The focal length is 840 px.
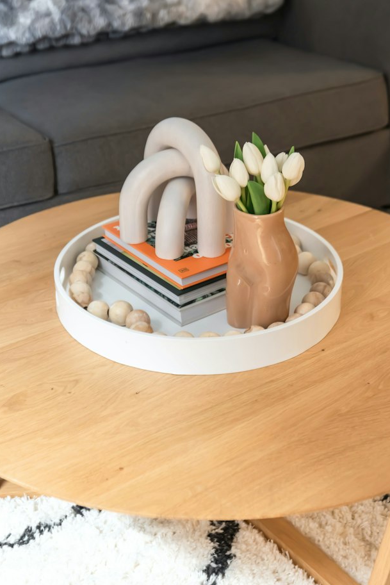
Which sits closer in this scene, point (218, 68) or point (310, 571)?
point (310, 571)

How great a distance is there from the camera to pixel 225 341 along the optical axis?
1133 millimetres

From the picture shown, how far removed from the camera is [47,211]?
1620mm

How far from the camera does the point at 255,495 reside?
3.08 ft

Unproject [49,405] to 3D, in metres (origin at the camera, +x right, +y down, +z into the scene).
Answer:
(-0.19, 0.15, 1.09)

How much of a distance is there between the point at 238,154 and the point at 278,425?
1.33 ft

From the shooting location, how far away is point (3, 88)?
223 centimetres

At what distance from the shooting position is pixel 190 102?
2082 millimetres

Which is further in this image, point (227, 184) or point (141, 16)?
point (141, 16)

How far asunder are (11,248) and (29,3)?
3.38ft

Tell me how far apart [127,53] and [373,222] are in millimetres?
1194

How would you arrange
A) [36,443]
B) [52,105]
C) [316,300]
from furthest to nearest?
1. [52,105]
2. [316,300]
3. [36,443]

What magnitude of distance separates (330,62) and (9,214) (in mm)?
1064

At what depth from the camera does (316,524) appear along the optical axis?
55.1 inches

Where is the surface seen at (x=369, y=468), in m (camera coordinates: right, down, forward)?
(0.20, 0.20, 0.98)

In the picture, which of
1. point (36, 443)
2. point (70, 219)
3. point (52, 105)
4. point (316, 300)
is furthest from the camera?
point (52, 105)

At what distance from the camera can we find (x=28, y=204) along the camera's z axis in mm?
1951

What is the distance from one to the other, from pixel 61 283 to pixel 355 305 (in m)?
0.46

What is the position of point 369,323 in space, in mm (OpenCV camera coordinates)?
(263, 46, 1262)

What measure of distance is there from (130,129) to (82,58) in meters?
0.52

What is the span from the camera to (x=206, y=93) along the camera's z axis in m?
2.14

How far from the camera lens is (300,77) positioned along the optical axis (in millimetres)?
2263

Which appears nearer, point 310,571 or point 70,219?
point 310,571
